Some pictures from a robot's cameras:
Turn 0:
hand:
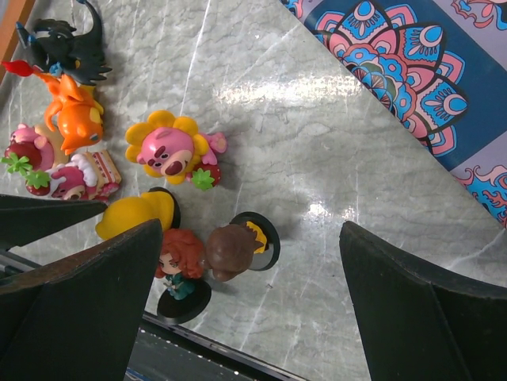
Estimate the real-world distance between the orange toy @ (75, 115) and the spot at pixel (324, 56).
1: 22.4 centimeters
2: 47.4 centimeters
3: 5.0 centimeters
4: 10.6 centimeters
1
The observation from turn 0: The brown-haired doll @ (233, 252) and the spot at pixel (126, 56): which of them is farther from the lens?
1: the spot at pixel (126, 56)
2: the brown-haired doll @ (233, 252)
1
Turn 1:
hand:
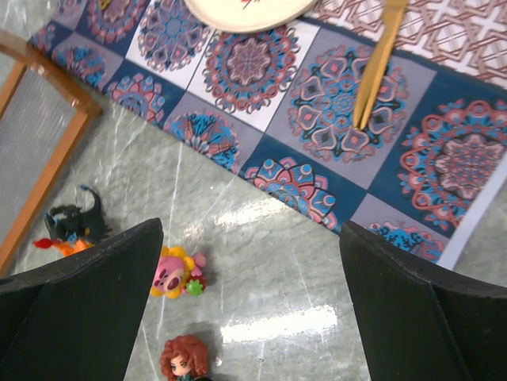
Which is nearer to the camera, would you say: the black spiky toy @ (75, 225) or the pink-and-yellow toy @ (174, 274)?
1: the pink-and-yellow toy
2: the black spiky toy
1
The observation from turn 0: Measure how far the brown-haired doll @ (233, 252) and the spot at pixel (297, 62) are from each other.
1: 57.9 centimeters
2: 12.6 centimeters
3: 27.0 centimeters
2
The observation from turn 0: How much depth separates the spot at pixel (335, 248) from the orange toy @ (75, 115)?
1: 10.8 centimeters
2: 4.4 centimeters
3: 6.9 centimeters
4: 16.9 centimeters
3
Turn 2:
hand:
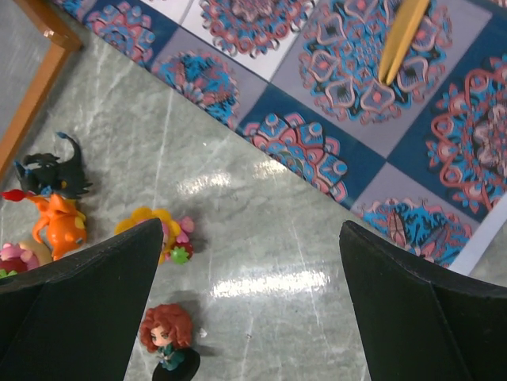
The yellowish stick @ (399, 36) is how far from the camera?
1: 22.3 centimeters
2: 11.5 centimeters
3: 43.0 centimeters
1
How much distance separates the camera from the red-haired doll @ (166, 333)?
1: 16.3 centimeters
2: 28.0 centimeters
2
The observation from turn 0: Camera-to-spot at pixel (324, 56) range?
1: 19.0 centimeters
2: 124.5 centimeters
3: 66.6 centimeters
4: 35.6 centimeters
1
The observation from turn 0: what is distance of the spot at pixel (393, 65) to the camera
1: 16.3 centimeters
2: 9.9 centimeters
1
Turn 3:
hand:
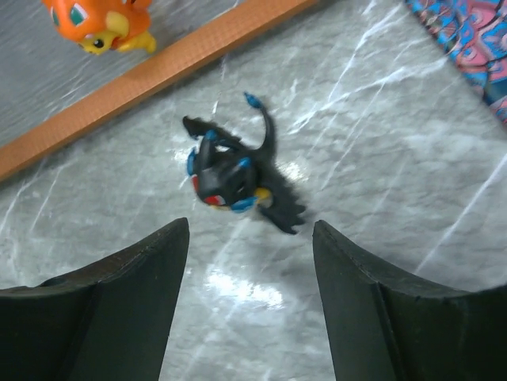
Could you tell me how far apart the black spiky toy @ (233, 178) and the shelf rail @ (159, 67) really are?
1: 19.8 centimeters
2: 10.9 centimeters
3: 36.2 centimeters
2
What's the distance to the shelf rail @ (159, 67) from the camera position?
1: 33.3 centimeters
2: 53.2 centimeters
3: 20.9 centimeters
3
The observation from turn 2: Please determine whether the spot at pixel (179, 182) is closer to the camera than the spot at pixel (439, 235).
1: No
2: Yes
1
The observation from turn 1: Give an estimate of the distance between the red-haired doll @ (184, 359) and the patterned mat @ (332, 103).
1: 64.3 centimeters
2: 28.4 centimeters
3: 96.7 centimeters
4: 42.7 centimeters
2
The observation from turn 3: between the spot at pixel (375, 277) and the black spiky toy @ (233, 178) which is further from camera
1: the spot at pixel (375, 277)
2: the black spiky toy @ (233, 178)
2
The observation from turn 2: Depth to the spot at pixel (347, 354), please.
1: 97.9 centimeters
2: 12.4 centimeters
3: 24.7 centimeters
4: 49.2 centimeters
3
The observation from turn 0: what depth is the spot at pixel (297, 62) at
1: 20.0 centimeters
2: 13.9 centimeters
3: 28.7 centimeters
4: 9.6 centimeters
1
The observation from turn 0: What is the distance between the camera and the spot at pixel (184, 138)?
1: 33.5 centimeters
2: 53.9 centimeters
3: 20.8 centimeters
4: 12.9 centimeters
3
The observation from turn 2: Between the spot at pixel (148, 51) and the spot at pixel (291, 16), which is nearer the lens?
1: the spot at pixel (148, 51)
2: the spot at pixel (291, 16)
2
